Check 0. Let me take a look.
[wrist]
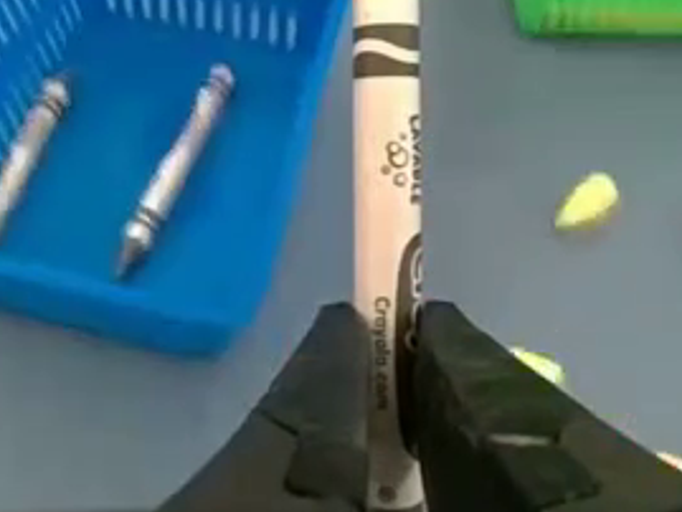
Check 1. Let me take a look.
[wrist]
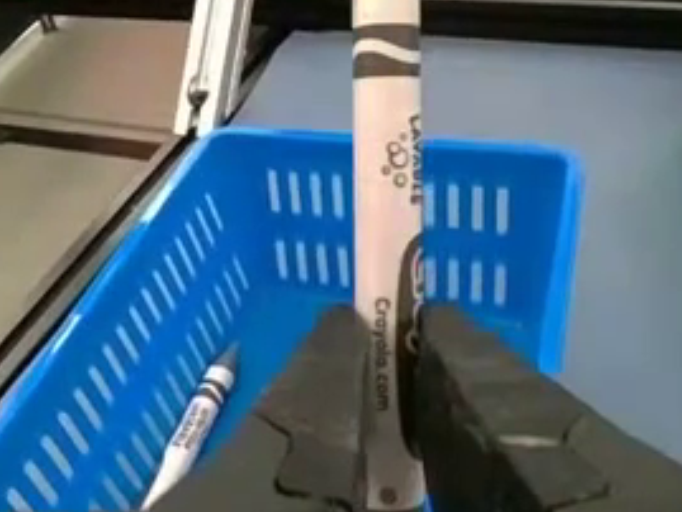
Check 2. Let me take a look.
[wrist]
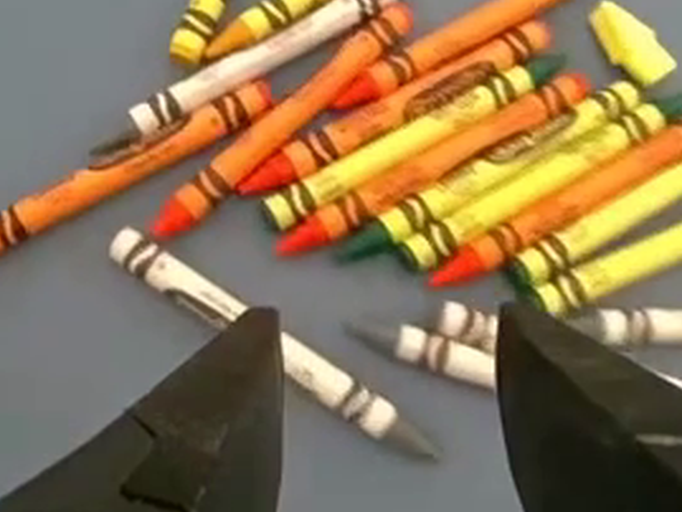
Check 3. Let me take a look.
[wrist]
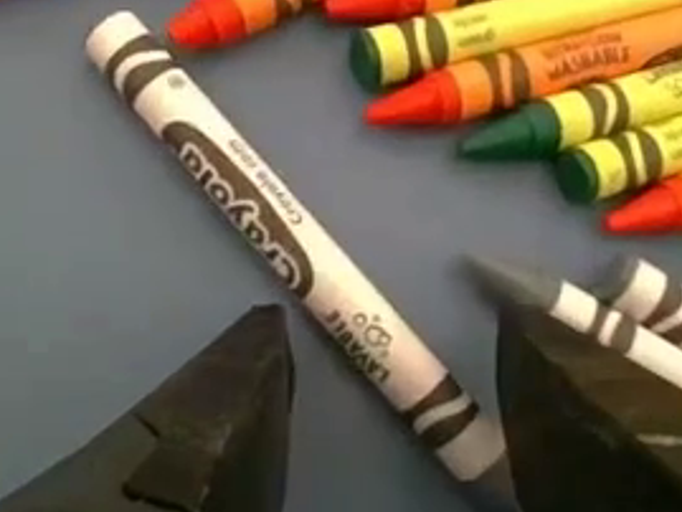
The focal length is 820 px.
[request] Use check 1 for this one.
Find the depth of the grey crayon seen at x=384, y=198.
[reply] The depth is 10.2 cm.
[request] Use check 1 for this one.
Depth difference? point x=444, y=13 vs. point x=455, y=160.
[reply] 17.5 cm more distance.
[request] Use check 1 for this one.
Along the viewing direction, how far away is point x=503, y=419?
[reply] About 7.5 cm.
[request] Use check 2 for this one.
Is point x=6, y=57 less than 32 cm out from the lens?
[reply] yes
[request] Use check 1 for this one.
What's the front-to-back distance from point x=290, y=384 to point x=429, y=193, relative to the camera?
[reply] Approximately 15.7 cm.
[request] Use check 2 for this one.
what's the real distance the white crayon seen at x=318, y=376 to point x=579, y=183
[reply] Straight line: 8.2 cm.
